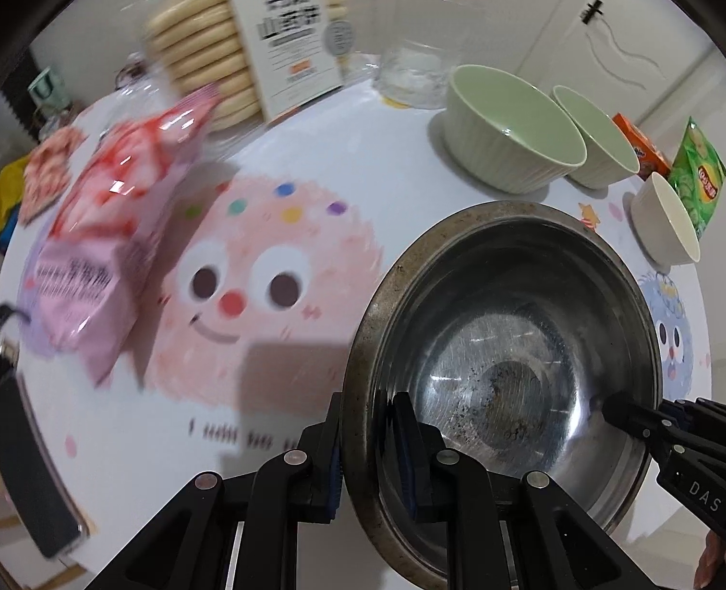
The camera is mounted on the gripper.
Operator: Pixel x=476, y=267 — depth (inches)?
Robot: 5.0
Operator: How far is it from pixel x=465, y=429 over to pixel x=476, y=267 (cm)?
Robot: 8.3
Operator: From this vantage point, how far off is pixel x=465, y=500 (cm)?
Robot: 5.5
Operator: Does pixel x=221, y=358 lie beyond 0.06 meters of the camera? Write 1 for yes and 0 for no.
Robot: 1
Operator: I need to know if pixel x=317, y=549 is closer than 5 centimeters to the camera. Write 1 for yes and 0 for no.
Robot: 0
